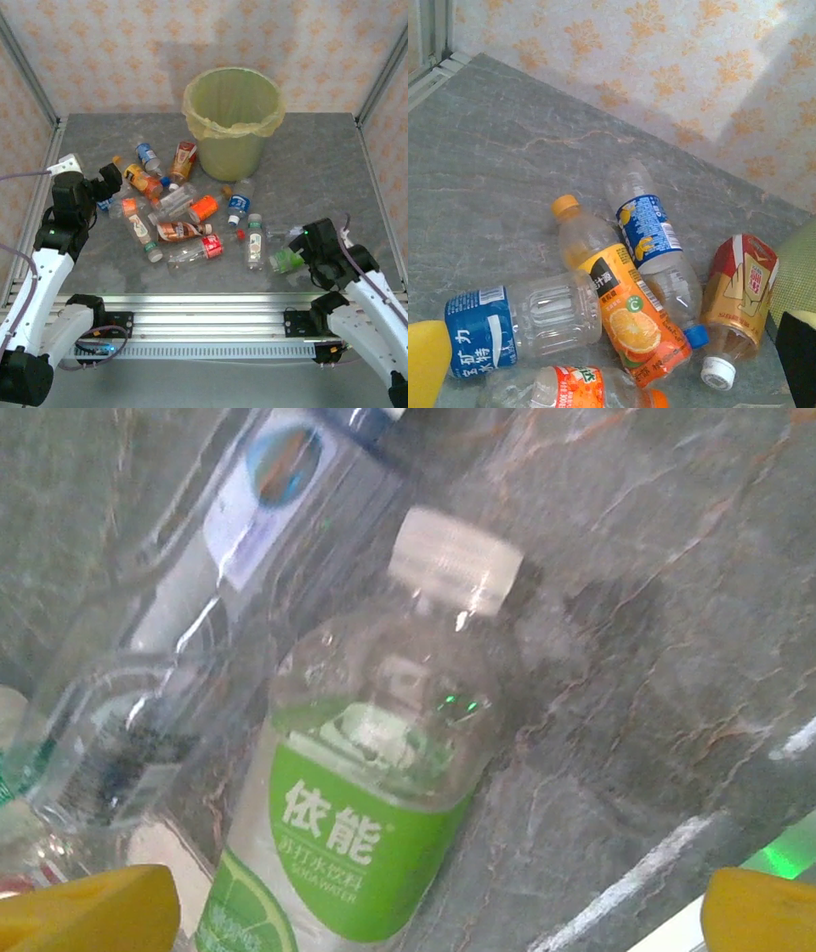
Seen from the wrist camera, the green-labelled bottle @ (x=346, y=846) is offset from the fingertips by 0.9 inches to the left.
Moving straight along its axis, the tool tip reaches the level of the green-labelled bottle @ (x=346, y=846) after 1.2 inches.
